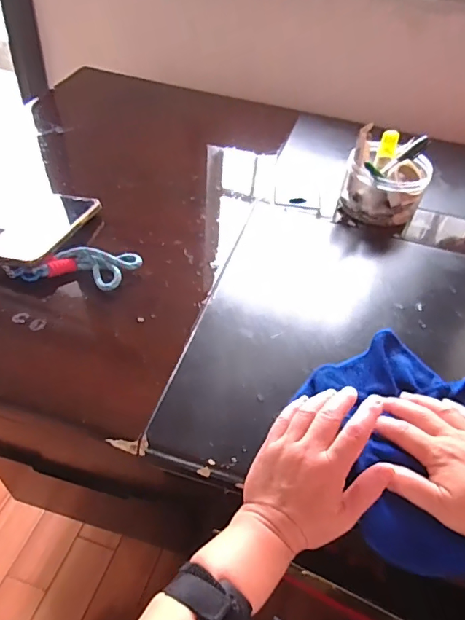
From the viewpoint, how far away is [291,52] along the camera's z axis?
105.2 centimetres

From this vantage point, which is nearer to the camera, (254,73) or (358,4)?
(358,4)

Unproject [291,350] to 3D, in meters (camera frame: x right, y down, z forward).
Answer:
(0.066, 0.051, 0.511)

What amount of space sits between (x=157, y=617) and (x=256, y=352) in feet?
0.929

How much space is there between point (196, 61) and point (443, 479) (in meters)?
1.059

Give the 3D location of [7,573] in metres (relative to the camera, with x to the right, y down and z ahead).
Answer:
(-0.508, 0.599, 0.939)

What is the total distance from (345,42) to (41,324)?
2.785ft

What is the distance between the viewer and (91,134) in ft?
3.589

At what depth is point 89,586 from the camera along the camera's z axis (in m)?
0.929

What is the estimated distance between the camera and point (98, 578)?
0.943 meters

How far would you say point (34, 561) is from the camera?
0.961 metres

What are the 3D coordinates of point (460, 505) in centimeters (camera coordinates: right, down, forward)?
(18.2, 15.9, 34.9)

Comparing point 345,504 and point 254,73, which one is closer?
point 345,504

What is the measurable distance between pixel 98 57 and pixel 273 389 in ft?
3.475

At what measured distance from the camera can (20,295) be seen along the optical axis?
53.9 cm

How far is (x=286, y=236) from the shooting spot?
2.658ft

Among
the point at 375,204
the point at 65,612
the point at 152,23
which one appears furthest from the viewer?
the point at 152,23

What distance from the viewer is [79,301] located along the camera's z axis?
0.542 metres

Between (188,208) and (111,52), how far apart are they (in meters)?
0.412

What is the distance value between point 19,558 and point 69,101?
102.4 cm

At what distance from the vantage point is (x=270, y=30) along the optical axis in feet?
3.440

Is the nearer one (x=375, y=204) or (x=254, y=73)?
(x=375, y=204)

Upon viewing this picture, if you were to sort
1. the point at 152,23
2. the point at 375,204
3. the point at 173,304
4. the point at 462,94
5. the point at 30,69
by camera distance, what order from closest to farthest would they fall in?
the point at 173,304 < the point at 375,204 < the point at 462,94 < the point at 152,23 < the point at 30,69
